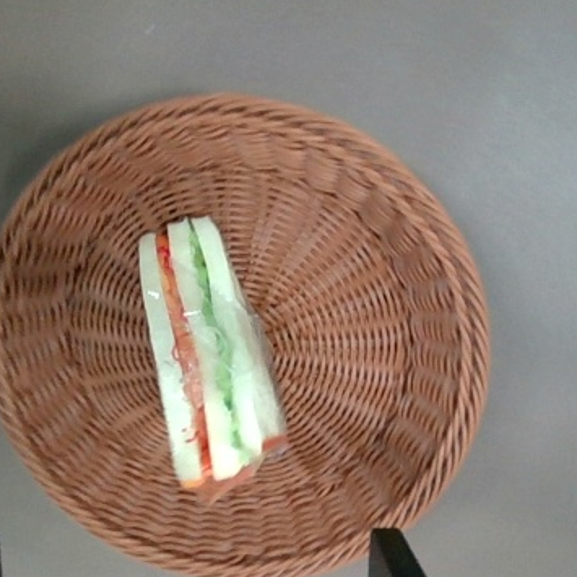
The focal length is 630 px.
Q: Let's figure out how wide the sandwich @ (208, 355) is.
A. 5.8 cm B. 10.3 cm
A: A
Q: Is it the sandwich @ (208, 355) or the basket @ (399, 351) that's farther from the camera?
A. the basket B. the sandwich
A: A
